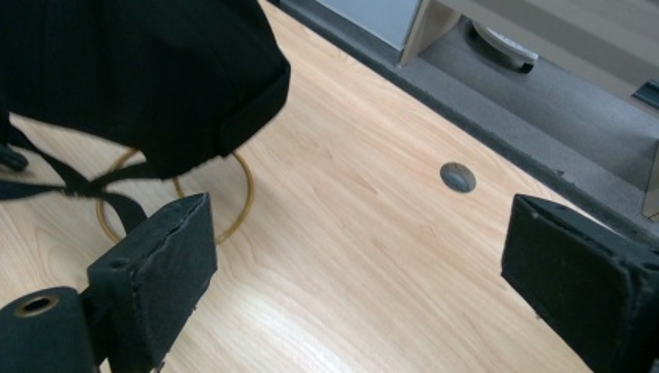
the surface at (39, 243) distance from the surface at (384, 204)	34.9 cm
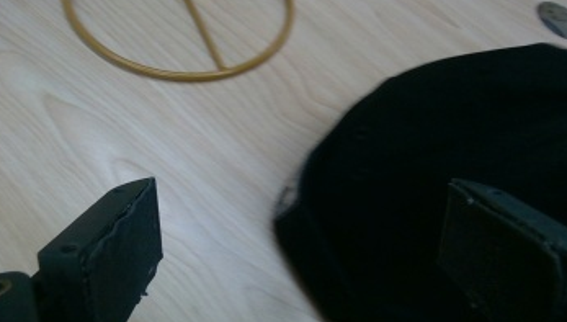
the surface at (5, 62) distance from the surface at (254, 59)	14.5 cm
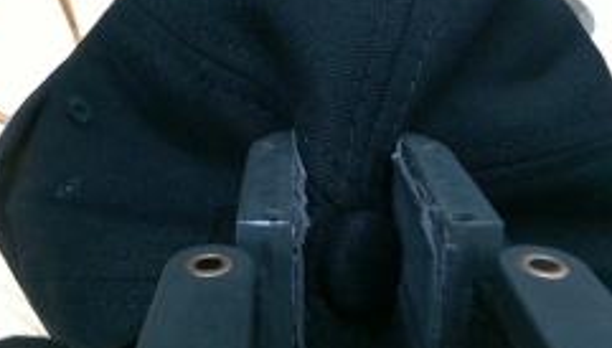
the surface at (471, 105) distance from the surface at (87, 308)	10.3 cm
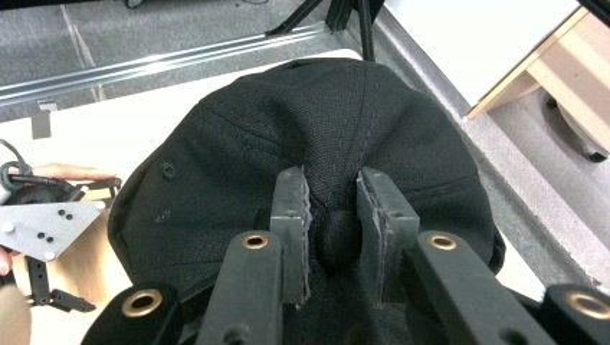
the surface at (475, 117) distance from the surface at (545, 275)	73.5 cm
